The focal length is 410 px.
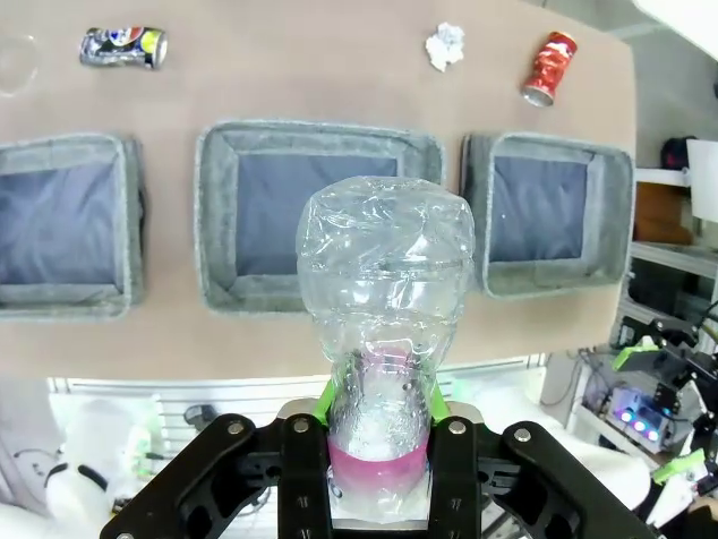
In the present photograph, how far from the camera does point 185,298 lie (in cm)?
51.7

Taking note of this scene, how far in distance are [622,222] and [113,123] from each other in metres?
0.743

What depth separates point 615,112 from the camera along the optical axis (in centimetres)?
64.4

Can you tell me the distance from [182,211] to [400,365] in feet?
1.499

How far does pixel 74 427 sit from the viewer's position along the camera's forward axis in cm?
57.0

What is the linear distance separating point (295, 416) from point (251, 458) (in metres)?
0.019

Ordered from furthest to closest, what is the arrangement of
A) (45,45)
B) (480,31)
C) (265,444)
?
(480,31) → (45,45) → (265,444)

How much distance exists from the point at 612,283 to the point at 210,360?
0.621 meters

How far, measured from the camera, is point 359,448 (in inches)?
4.43

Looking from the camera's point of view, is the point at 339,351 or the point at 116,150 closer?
the point at 339,351

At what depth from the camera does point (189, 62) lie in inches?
18.32

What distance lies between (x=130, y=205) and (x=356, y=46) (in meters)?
0.380

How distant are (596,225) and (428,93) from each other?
34.3cm

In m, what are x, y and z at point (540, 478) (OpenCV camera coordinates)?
(0.050, 0.057, 0.095)

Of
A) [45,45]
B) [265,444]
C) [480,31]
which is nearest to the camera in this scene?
[265,444]

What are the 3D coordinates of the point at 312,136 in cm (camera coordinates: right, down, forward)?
(-5.7, -16.4, 48.5)

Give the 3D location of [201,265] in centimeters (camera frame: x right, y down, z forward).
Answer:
(-18.6, -0.5, 46.0)

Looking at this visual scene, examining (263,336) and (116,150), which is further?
(263,336)

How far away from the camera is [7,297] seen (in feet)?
1.364

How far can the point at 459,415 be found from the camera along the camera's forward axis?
124mm

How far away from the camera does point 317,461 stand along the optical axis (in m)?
0.099

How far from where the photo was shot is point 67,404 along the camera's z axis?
0.574 metres

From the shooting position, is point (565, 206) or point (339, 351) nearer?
point (339, 351)
